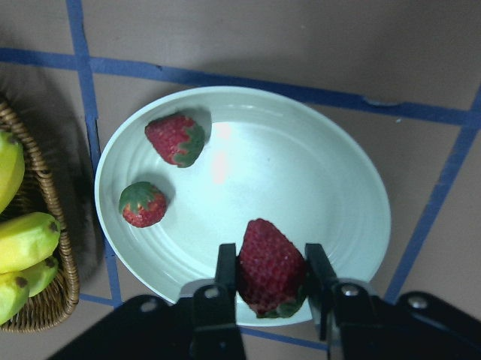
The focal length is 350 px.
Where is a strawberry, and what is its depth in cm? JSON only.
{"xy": [271, 268], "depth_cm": 13.8}
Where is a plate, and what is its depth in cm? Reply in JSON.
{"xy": [276, 163], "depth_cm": 22.7}
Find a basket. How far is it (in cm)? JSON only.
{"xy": [52, 305], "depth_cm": 31.1}
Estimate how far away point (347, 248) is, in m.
0.245
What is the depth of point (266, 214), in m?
0.250
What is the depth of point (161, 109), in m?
0.204
